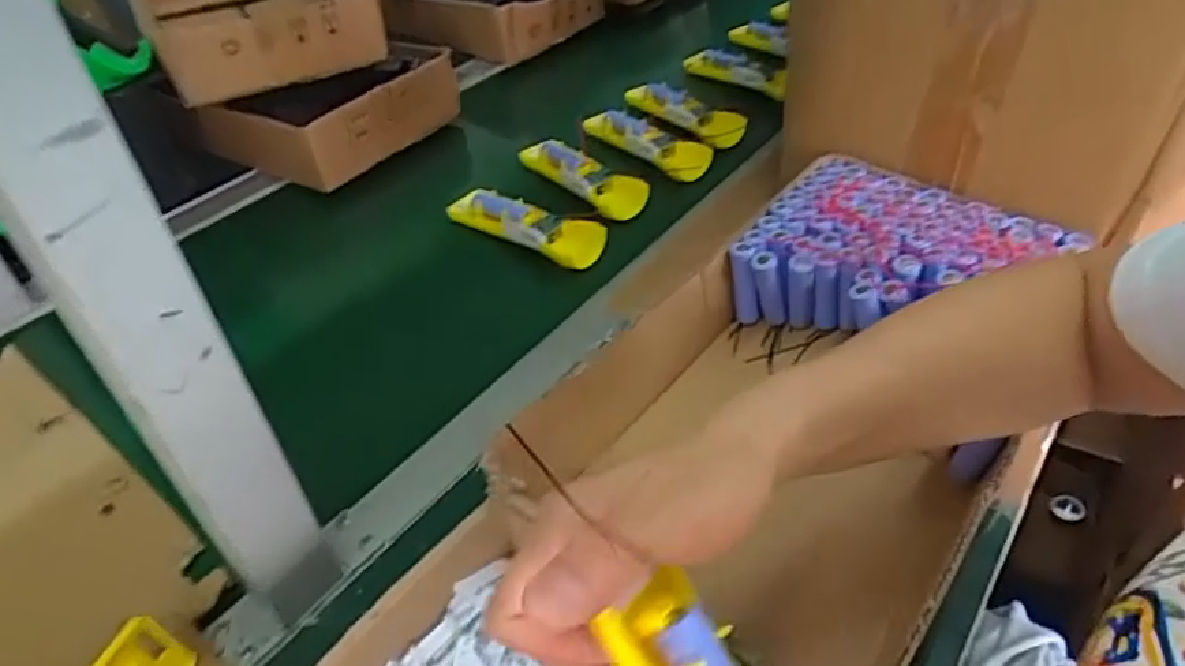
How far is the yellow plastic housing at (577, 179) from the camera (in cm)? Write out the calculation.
Edges: (522, 150), (645, 208)
Actual size ≈ 13.6 cm
Size in pixels = √((645 - 522)² + (208 - 150)²) = 136 px
Focal length ≈ 760 px
Depth = focal length · actual size / size in pixels = 760 · 13.6 / 136 = 76.0 cm
